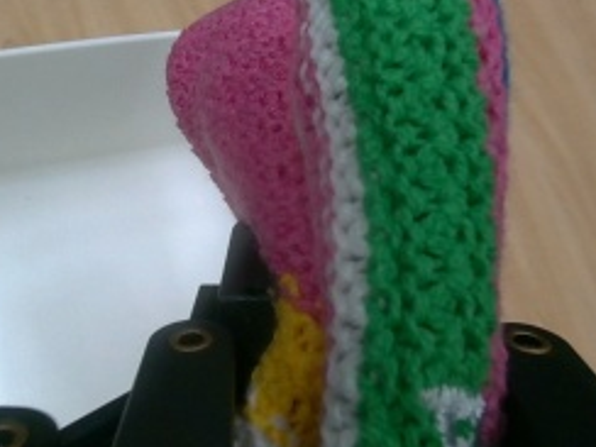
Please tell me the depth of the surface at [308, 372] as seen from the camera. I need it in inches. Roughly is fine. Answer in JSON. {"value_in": 3}
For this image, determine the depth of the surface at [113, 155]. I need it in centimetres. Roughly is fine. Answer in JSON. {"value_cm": 30}
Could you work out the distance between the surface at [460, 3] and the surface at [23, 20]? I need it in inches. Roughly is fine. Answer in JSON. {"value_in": 12}
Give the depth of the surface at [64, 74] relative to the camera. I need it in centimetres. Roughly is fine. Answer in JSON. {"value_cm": 23}
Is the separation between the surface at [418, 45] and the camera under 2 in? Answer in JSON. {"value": false}
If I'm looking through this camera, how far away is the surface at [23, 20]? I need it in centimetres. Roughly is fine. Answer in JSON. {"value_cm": 31}
